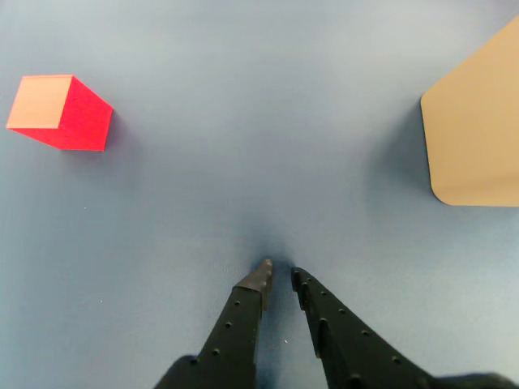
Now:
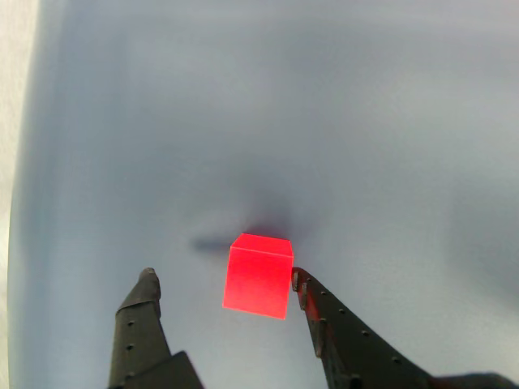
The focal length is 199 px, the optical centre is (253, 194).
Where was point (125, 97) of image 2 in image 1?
out of view
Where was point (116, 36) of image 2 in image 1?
out of view
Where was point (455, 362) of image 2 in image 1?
[332, 261]
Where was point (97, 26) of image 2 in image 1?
out of view
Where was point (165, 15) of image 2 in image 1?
out of view
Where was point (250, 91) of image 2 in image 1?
out of view
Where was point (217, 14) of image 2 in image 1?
out of view
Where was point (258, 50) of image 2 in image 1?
out of view
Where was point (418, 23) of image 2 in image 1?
out of view
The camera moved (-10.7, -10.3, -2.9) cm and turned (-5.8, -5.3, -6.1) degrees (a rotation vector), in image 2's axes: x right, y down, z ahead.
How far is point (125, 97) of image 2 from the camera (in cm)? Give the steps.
Same point in image 1: out of view, so can't triangulate
Depth by eye: about 15.5 cm
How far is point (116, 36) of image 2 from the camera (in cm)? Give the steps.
Same point in image 1: out of view, so can't triangulate
Depth by eye: about 14.9 cm
